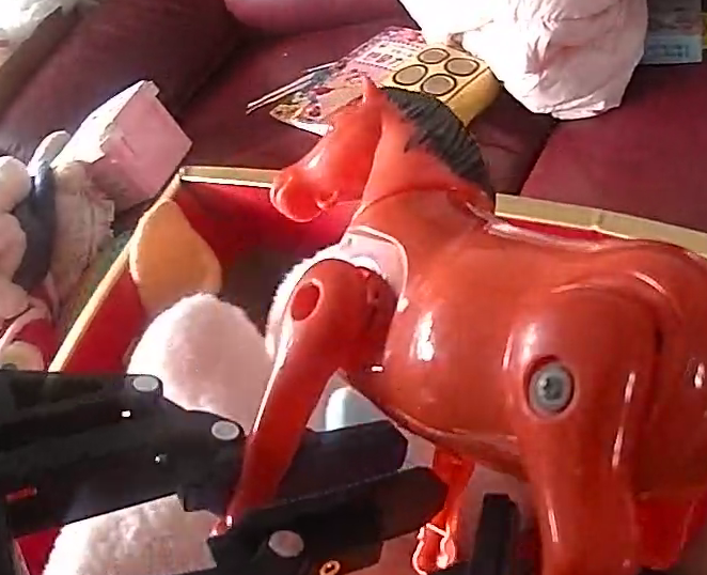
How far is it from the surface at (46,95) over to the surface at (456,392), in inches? 49.5 in
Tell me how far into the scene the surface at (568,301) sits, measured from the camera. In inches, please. 3.8 in
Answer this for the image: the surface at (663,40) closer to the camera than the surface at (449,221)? no
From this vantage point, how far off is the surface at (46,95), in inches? 44.5 in
